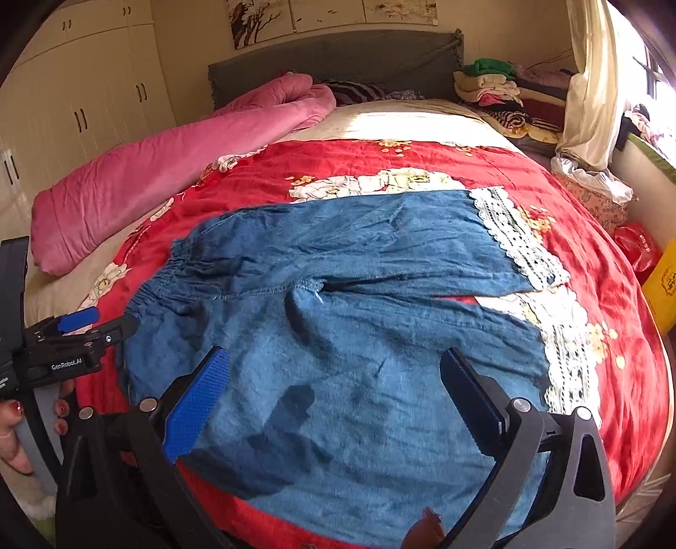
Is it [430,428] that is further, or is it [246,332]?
[246,332]

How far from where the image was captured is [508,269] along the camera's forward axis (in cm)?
23.7

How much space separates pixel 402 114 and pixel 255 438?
1201mm

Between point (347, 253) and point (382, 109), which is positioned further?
point (382, 109)

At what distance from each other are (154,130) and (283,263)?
2.897 m

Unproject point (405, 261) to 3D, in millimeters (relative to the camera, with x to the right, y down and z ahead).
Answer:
(68, -16, 245)

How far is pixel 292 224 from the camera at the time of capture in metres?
0.331

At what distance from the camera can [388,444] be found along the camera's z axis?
14.6 centimetres

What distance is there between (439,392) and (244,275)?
219 millimetres

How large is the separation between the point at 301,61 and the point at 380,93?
732 mm

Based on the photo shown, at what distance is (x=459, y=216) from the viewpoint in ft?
1.033

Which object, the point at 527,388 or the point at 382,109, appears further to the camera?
the point at 382,109

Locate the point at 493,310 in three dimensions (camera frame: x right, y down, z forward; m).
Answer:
(0.141, 0.029, 0.200)

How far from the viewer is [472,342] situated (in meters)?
0.184

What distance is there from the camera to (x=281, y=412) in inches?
6.69

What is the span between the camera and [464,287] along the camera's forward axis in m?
0.219

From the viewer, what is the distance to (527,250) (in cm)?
25.5

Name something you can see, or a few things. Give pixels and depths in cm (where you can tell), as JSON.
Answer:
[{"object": "red bedspread", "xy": [592, 237]}, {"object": "rumpled blue pants", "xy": [338, 338], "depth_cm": 19.8}]
